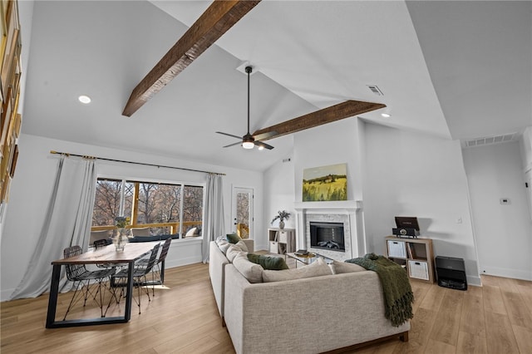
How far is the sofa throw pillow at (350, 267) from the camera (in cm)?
237.7
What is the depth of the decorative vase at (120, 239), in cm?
344.5
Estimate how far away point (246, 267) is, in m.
2.137
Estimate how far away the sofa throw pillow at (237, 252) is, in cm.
301.5
